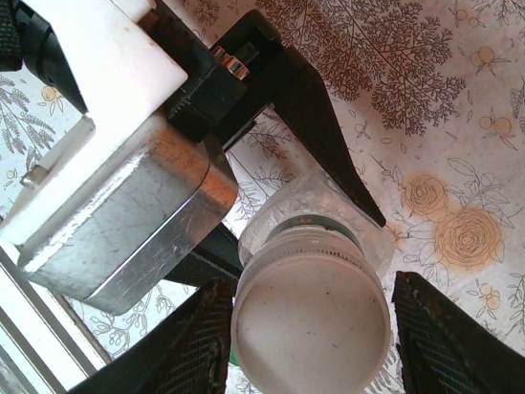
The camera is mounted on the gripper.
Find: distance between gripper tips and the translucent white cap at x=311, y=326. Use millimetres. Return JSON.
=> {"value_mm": 9}
